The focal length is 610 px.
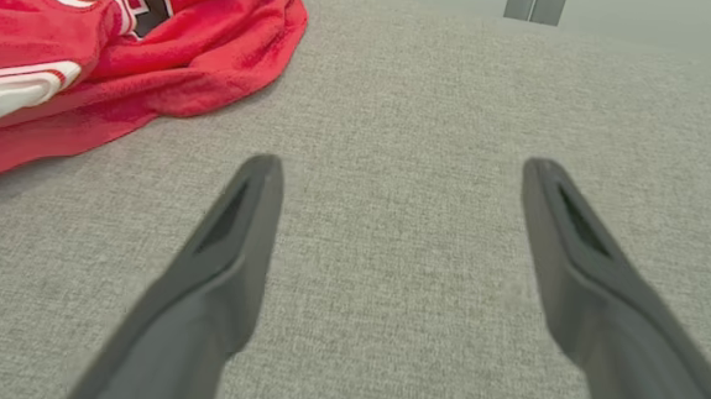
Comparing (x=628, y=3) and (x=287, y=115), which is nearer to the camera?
(x=287, y=115)

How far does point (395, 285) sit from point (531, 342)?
5.2cm

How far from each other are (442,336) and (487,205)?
7.3cm

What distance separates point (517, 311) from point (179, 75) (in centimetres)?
17.8

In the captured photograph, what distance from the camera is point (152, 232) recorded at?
9.22 inches

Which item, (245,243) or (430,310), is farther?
(430,310)

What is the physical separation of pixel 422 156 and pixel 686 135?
0.16 meters

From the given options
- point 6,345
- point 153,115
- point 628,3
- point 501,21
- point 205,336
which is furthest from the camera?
point 628,3

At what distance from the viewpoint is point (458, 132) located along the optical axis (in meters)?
0.30

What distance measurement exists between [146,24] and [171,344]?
29.2 centimetres

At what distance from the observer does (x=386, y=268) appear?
0.23m

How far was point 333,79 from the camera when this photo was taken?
1.078 feet

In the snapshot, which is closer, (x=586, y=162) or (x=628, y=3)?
(x=586, y=162)

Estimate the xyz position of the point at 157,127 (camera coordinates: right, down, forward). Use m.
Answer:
(-0.092, -0.034, 0.281)

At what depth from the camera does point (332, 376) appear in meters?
0.20

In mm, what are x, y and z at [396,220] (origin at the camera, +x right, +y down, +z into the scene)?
(17, 8, 251)

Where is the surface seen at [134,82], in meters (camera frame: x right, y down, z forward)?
(-0.097, -0.052, 0.265)

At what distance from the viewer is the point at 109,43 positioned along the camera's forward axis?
29.0 cm

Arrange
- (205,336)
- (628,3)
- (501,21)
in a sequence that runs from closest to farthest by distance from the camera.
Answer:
(205,336) < (501,21) < (628,3)

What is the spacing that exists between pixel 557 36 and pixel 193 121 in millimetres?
283

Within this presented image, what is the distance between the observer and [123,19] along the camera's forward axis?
0.29m

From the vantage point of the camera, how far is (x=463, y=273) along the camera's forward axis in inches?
9.21

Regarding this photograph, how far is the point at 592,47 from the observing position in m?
0.42
